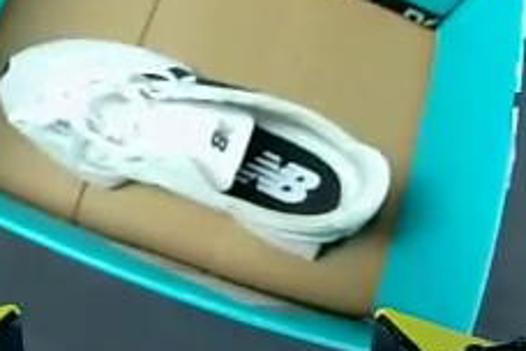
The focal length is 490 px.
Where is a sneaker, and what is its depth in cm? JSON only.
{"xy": [116, 114], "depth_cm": 31.2}
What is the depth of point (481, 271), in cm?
23.1
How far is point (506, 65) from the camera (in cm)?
26.3
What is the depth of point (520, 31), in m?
0.251
